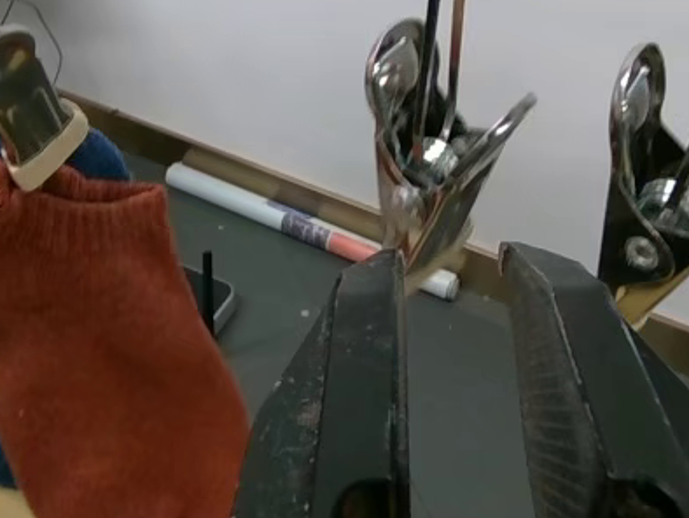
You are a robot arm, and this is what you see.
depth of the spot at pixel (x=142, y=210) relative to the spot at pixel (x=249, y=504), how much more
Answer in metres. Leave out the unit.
0.17
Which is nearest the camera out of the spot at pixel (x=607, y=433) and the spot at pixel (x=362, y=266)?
spot at pixel (x=607, y=433)
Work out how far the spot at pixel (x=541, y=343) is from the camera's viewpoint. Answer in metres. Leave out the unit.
0.08
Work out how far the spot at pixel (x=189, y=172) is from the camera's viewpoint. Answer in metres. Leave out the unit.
1.32
